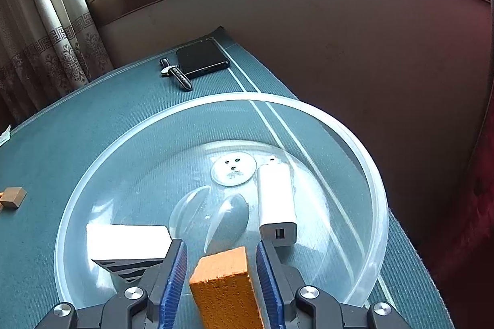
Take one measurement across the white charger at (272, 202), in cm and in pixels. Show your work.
Real size ≈ 2.0 cm
Opposite edges: (258, 203), (293, 202)
Size in the image = √((293 - 258)² + (203 - 202)²) = 35 px
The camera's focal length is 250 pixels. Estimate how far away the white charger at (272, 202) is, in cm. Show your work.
Distance = focal length × real size / size in the image = 250 × 2.0 / 35 = 14.3 cm
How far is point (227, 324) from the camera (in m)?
0.109
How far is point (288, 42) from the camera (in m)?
0.446
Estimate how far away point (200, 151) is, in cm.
22.7
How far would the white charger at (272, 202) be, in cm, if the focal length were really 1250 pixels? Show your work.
Distance = focal length × real size / size in the image = 1250 × 2.0 / 35 = 71.4 cm
